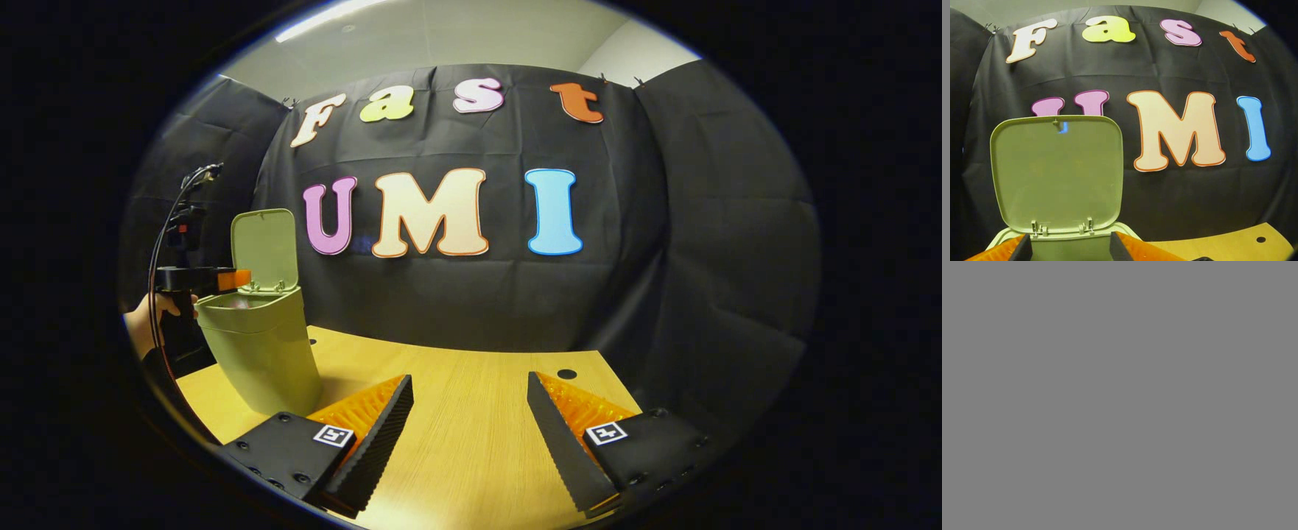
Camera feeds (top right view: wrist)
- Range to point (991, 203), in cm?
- 50.3 cm
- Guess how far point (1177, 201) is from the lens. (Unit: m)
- 0.536 m
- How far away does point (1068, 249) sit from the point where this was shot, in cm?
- 19.8 cm
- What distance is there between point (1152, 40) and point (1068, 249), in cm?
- 82.6 cm
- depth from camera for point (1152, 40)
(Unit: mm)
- 649 mm
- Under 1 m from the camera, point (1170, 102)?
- Yes
